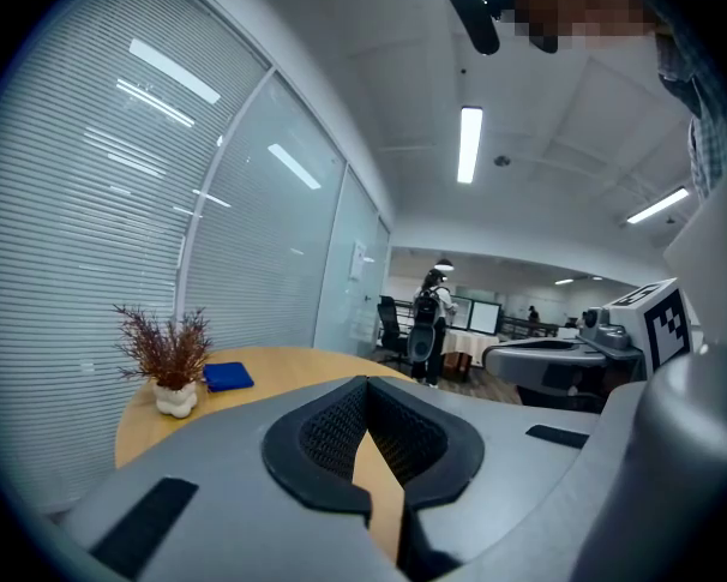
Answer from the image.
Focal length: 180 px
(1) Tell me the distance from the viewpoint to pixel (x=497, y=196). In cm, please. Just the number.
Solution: 266.4
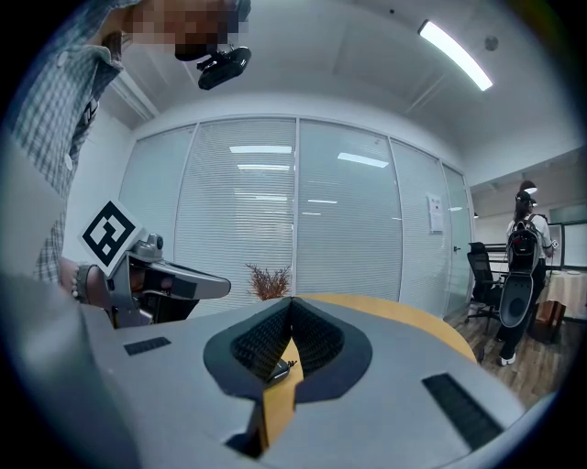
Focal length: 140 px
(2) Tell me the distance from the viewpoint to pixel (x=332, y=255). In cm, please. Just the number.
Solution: 108.3
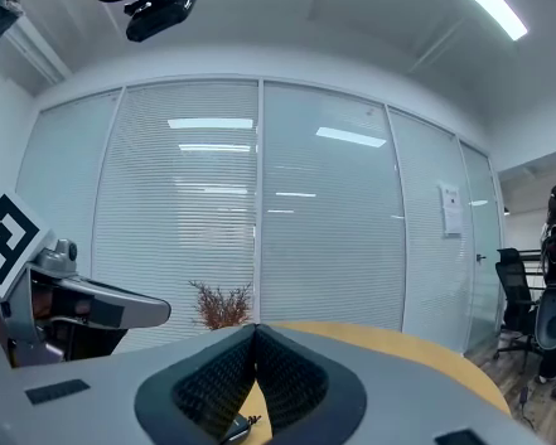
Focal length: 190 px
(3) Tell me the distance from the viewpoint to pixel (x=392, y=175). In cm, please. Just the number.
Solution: 130.8
